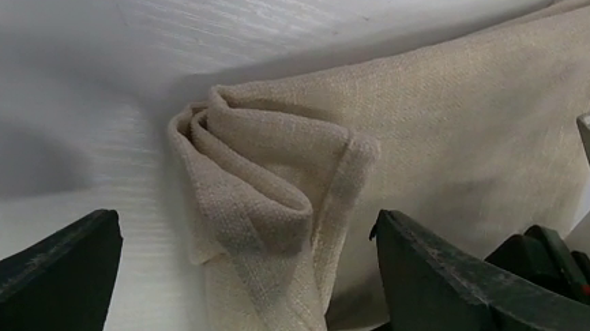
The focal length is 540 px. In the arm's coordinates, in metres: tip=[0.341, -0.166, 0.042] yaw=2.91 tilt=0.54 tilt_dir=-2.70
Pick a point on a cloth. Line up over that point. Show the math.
Cloth: pixel (453, 134)
Spot straight below the gripper: (245, 216)
Gap right in the picture: about 0.101 m
Gap up in the picture: about -0.011 m (as if seen from straight overhead; perspective puts the point's pixel above the landing spot)
Picture right, in the arm's axes = (cos(yaw), sin(yaw)) = (cos(2.91), sin(2.91)) = (-0.973, 0.230)
Picture up, in the arm's axes = (-sin(yaw), cos(yaw)) = (-0.230, -0.973)
Move = gap right * picture right + gap up * picture up = 0.101 * (-0.973, 0.230) + (-0.011) * (-0.230, -0.973) = (-0.096, 0.034) m
Goal = tip + move = (0.341, -0.166) + (-0.096, 0.034) = (0.245, -0.132) m
Distance to move = sqrt((-0.096)^2 + 0.034^2) = 0.102 m
Lined up before moving (within 0.02 m)? 0.102 >= 0.02, so no
